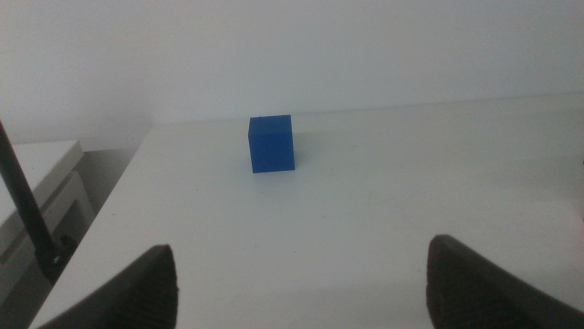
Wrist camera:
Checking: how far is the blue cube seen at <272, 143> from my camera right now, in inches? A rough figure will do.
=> 19 inches
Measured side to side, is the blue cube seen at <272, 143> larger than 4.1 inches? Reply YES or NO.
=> NO
